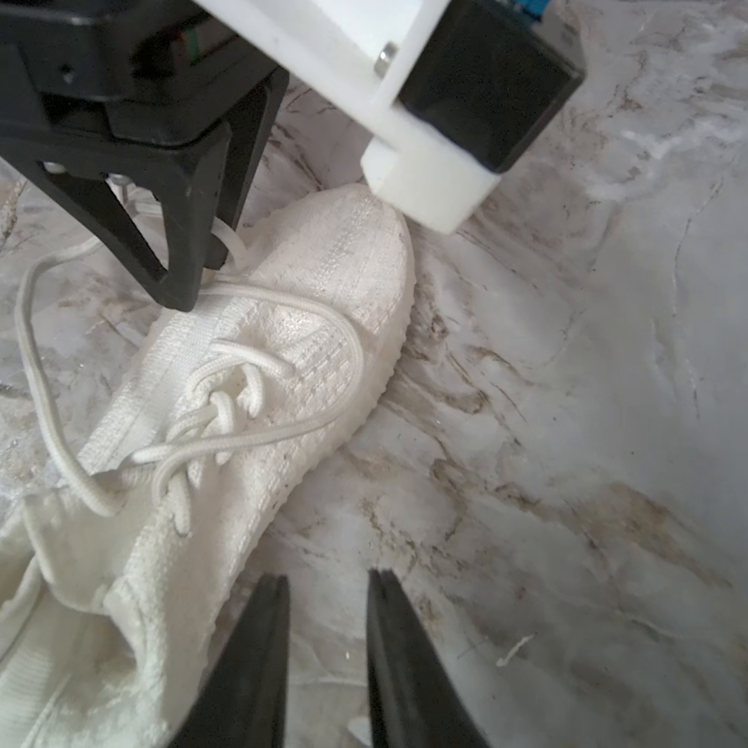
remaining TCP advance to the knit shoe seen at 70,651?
Approximately 1.1cm.
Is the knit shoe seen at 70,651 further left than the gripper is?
Yes.
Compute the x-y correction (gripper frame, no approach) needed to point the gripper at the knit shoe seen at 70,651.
Left: 6.9cm, then down: 3.7cm.
